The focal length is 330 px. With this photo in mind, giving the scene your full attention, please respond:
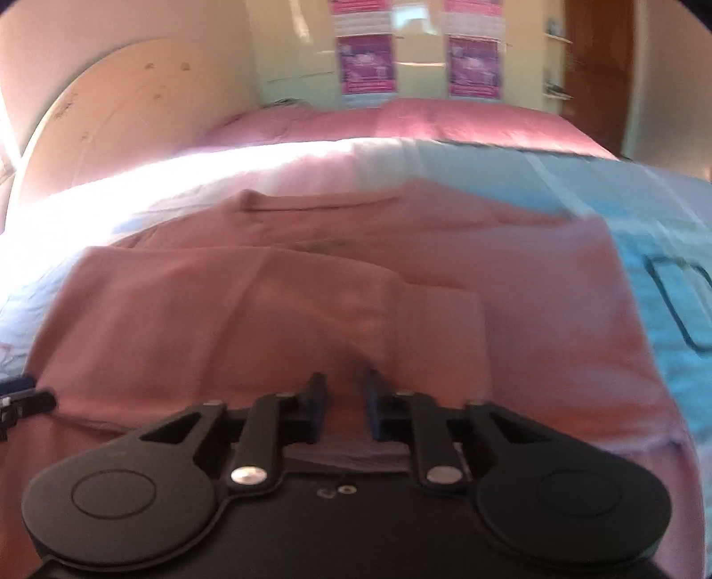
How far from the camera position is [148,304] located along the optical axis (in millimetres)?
205

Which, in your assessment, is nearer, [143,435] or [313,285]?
[143,435]

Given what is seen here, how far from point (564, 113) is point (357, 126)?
2.15 m

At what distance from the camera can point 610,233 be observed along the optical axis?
0.672 feet

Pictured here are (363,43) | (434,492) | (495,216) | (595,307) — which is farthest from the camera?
(363,43)

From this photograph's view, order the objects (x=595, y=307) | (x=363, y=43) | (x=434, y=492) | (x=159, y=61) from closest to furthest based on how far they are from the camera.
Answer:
(x=434, y=492)
(x=595, y=307)
(x=159, y=61)
(x=363, y=43)

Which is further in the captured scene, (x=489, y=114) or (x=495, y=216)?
(x=489, y=114)

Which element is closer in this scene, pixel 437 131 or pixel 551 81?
pixel 437 131

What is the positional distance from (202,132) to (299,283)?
1.74m

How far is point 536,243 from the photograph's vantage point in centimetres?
21.4

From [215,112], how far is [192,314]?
1867mm

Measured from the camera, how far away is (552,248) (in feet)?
0.69

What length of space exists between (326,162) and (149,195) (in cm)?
25.7

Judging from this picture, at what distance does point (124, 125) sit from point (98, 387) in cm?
133.7

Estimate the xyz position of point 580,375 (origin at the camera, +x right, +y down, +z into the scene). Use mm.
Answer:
(119, 35, 147)

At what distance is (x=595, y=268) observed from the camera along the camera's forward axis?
0.19 m

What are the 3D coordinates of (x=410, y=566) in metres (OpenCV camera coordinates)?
(0.008, 0.037, 0.038)

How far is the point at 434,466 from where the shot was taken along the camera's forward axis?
2.39 inches

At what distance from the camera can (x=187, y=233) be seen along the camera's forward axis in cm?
28.6

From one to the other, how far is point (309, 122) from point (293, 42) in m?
0.95

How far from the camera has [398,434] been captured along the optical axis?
0.09 meters

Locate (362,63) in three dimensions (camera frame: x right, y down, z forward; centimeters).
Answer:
(3.8, -167.9, 183.8)

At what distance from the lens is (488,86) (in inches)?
72.08
